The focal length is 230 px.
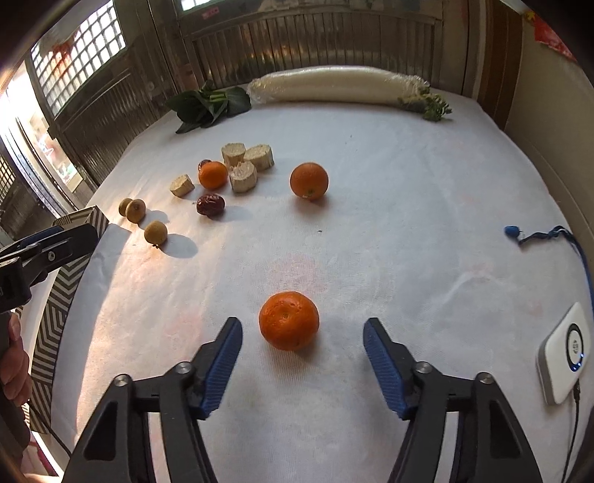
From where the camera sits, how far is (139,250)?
19.9 centimetres

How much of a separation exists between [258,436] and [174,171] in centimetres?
32.3

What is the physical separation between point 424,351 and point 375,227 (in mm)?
100

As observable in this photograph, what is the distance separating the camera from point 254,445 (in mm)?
103

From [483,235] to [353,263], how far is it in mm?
127

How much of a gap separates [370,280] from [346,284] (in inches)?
0.67

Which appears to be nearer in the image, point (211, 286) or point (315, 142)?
point (211, 286)

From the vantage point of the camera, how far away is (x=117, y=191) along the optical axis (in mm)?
287

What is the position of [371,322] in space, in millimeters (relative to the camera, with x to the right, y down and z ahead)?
(36, 29, 108)

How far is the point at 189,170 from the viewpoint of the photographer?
0.262 metres

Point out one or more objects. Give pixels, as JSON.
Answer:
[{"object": "blue light", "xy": [575, 366]}, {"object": "blue cord", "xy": [538, 233]}]

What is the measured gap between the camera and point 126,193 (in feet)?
0.898

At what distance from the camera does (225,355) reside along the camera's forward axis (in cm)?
8.9

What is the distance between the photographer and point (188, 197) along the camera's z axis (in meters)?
0.229

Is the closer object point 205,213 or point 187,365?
point 187,365

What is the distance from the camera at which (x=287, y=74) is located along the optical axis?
292mm

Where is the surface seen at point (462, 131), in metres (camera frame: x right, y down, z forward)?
(0.257, -0.208, 0.246)

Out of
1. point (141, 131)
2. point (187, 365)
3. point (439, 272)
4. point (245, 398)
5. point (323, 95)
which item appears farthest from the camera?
point (141, 131)
